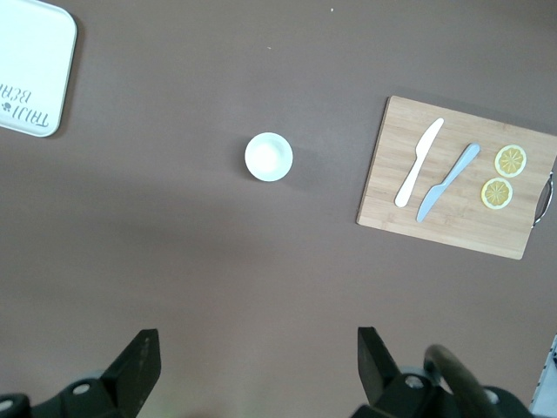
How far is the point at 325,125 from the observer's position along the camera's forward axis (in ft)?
2.01

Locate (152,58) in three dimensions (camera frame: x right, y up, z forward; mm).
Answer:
(-224, 266, 586)

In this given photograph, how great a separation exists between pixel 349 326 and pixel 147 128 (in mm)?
536

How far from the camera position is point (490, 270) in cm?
65.8

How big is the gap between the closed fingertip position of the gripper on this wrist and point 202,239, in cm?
48.8

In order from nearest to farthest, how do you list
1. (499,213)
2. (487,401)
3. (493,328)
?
(487,401) → (499,213) → (493,328)

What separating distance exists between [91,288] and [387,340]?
1.925ft

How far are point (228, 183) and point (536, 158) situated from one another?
0.57 m

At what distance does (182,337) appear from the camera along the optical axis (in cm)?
65.8

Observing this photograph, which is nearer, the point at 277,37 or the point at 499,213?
the point at 277,37

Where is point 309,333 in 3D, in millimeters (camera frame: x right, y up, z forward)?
(57, -243, 665)

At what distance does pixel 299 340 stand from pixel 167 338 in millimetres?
260

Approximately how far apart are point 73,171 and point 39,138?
8.0 cm

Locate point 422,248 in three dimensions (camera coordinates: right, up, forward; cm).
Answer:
(27.4, -7.4, 64.7)

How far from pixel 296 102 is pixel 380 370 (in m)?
0.55

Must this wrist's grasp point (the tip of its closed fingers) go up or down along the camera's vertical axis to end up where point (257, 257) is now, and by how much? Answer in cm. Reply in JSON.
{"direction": "down", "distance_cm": 2.9}

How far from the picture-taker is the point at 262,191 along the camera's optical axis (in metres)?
0.62

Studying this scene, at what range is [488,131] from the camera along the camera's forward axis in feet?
2.00

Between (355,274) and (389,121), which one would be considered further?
(355,274)

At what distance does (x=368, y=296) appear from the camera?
65.8 cm

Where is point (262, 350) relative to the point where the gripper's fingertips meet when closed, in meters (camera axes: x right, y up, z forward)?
(-0.025, -0.218, 0.503)

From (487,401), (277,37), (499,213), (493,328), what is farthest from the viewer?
(493,328)

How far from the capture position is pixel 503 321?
67.4cm

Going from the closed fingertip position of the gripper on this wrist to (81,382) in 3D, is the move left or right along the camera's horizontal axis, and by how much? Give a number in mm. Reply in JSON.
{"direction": "left", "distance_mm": 52}

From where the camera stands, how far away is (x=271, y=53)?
592mm

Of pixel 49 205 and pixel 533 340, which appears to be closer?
pixel 49 205

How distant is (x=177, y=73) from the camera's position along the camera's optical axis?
0.59 metres
